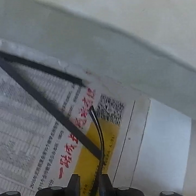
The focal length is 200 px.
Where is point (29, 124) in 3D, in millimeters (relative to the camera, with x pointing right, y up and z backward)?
(-66, -24, -189)

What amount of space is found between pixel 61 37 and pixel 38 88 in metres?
0.132

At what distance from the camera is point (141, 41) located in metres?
0.076

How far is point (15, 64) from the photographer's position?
0.707 ft

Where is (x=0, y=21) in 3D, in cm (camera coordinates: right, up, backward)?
(-4.5, 3.8, -8.5)

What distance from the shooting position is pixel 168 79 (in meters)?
0.087

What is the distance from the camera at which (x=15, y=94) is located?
0.200 m

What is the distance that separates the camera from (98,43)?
3.29 inches

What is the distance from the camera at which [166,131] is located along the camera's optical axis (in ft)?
0.553

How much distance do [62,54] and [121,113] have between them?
137 millimetres

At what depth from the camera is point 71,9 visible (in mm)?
73

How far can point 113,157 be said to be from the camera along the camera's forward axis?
0.196m

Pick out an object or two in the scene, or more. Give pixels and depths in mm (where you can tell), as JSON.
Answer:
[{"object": "open drawer", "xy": [135, 134], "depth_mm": 213}, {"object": "worktop", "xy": [91, 24], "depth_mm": 76}, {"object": "thin black cable tie", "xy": [98, 134]}]

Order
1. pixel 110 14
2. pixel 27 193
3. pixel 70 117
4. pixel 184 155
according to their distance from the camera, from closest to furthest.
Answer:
pixel 110 14 < pixel 184 155 < pixel 27 193 < pixel 70 117

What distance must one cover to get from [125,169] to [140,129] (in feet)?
0.158

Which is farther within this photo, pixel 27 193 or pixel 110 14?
pixel 27 193

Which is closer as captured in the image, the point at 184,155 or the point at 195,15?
the point at 195,15
